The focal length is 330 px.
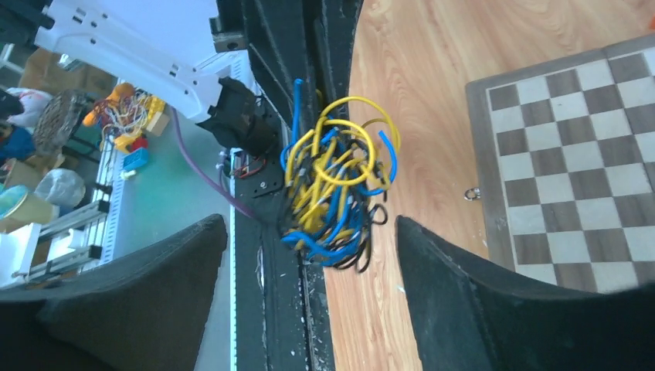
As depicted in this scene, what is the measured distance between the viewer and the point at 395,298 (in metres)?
0.407

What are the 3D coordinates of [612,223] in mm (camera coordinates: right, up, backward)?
(273, -38, -310)

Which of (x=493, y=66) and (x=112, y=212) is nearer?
(x=493, y=66)

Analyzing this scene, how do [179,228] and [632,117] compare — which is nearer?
[632,117]

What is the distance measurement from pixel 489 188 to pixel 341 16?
0.307 meters

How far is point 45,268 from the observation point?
2.556 feet

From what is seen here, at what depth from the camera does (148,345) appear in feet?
0.269

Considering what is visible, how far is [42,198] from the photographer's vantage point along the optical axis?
6.858 feet

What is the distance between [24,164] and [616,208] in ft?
11.738

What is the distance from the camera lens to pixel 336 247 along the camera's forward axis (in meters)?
0.130

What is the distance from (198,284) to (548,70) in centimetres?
44.3

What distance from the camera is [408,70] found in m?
0.513

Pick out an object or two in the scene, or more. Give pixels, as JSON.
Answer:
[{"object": "cables", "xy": [336, 189]}]

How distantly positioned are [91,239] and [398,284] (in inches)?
29.09

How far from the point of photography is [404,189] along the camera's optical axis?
44.9 centimetres

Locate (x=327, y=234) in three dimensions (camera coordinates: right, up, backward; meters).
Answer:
(0.001, -0.020, -0.130)

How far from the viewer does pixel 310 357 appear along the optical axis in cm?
43.8

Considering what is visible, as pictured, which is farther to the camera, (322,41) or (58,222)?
(58,222)
